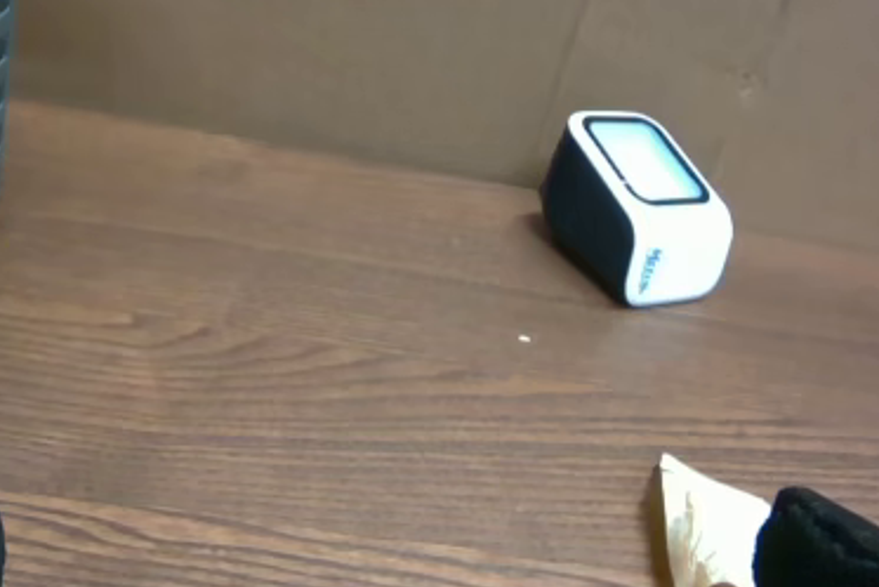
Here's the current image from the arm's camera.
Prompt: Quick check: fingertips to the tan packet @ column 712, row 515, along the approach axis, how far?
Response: 0.155 m

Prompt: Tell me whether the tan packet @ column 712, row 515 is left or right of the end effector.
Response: right

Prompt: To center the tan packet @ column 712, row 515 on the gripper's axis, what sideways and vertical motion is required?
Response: right 0.143 m and down 0.151 m

